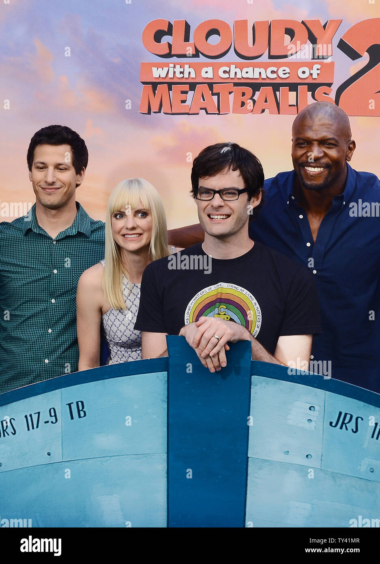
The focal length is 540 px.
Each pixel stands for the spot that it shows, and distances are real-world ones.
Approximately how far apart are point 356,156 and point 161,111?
1.01 meters

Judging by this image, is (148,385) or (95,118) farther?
(95,118)

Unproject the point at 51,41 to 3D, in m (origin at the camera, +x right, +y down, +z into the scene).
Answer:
(-0.70, -1.21, 2.71)

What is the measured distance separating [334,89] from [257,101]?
0.39 m

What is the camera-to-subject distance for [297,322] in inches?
78.1

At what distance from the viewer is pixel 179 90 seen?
8.87 feet

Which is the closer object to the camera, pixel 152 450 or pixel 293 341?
pixel 152 450

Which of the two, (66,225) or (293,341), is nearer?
(293,341)

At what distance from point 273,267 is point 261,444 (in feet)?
2.37

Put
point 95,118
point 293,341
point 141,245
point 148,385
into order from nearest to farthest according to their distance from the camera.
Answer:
point 148,385, point 293,341, point 141,245, point 95,118

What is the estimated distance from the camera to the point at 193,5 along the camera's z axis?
267 centimetres

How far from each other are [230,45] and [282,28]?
26cm

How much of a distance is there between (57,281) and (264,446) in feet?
4.43

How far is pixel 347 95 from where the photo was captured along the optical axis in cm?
269

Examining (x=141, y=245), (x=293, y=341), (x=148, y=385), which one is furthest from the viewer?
(x=141, y=245)

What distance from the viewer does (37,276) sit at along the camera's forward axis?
100 inches

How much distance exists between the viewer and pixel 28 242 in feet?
8.50

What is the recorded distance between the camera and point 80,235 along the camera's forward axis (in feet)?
8.62

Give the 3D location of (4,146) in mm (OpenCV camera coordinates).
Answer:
(-956, -700, 2777)

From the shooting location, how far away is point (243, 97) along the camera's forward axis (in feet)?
8.84

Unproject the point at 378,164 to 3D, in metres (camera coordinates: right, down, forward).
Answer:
(0.96, -0.60, 2.74)

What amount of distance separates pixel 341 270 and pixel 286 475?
120 centimetres

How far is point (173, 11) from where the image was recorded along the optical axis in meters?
2.67
